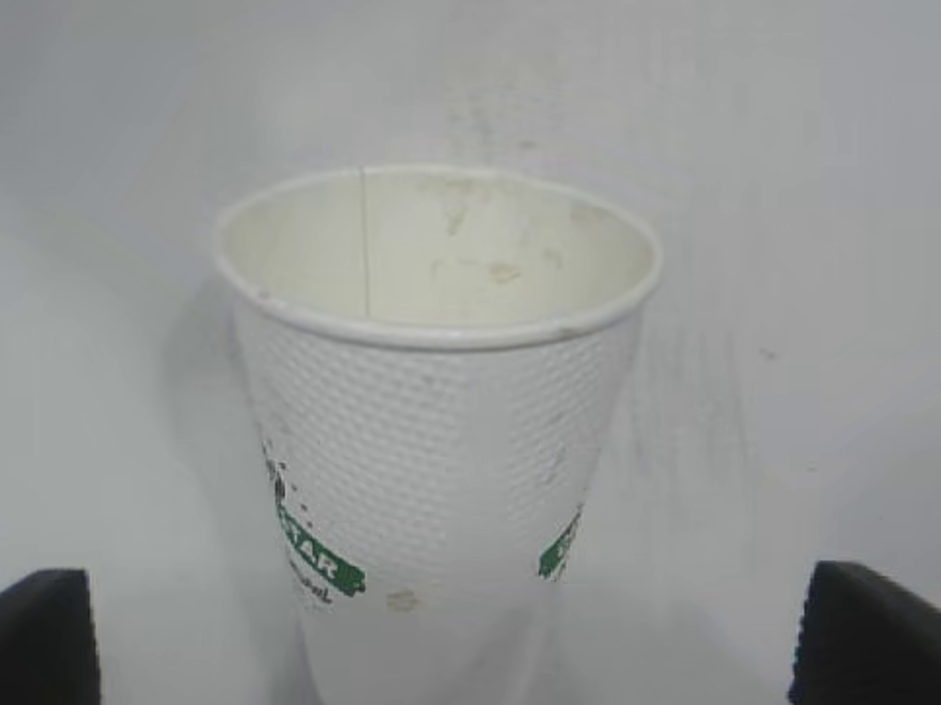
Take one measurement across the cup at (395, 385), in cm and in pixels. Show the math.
Physical size ≈ 12.3 cm
Edge pixels: (308, 665), (464, 168)
Size in pixels = √((464 - 308)² + (665 - 168)²) = 521 px
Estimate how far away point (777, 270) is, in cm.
24.0
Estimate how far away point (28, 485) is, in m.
0.281
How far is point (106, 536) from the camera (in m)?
0.285
